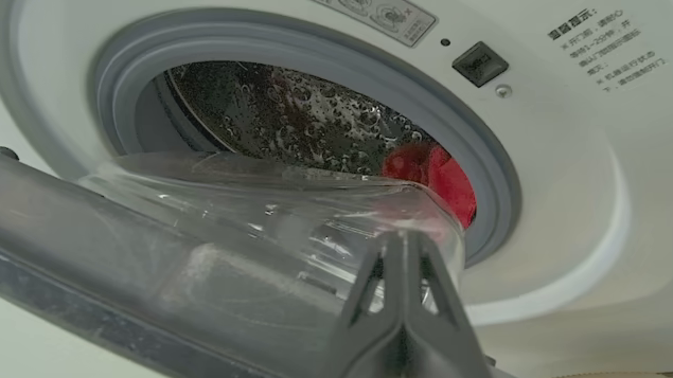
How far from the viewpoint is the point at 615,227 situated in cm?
30.6

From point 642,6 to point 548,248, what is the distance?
0.647 ft

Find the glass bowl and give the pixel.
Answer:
(257, 191)

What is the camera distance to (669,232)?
0.286 metres

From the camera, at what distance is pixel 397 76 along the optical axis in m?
0.260

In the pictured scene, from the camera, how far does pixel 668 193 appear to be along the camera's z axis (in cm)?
26.3

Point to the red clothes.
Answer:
(437, 179)

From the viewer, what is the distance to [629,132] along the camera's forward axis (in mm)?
243

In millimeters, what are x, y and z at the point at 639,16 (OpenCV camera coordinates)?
(118, -68, 199)

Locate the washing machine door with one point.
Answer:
(55, 244)

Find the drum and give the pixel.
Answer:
(277, 110)

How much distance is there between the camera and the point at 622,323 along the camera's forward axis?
38.5 cm

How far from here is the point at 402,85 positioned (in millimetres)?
263

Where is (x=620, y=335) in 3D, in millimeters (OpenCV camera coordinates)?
(237, 121, 405)

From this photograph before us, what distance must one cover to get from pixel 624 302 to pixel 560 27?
0.243m

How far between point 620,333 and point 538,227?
0.150 metres

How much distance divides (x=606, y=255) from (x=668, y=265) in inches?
1.46

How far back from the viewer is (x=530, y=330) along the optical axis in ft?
1.439
